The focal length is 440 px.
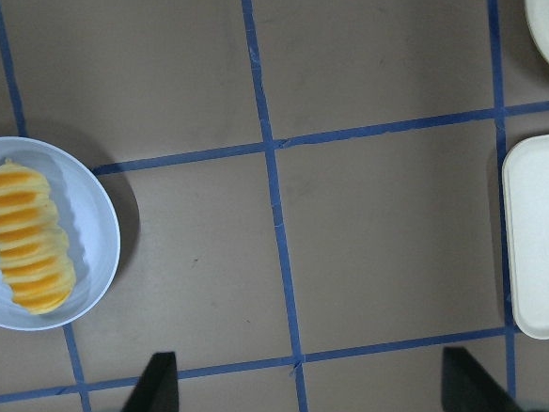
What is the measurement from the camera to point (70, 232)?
466mm

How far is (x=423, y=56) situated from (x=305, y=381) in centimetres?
37.3

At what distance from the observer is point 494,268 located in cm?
47.7

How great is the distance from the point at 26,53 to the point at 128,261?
233 millimetres

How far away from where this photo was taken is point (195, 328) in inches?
19.21

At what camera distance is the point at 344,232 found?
0.469 metres

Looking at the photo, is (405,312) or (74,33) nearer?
(74,33)

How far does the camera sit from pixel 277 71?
0.437 m

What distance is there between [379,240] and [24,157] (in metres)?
0.380

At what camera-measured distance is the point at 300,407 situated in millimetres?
507

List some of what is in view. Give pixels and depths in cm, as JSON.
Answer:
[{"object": "bread", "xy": [26, 239], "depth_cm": 42.0}]

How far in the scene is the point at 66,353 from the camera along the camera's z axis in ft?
1.618

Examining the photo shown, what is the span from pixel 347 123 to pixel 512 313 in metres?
0.281

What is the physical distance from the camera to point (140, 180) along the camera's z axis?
1.499 ft

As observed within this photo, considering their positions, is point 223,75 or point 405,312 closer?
point 223,75

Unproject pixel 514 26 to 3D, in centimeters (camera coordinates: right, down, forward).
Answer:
(23.9, -17.8, 43.1)

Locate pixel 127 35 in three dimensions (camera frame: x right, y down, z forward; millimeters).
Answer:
(-145, -168, 430)

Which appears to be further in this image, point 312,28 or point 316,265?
point 316,265
